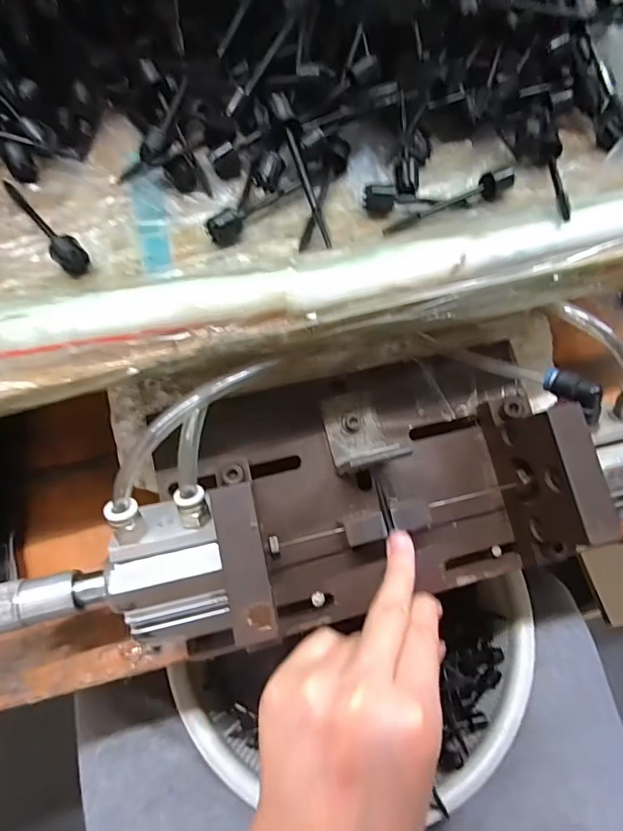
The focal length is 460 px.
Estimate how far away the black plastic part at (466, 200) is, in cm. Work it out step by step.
Edge pixels: (384, 235), (512, 169)
Physical size ≈ 8.1 cm
Size in pixels = sqrt((512 - 384)^2 + (235 - 169)^2) = 144 px
Distance from the camera = focal length * physical size / size in pixels = 460 * 8.1 / 144 = 25.9 cm
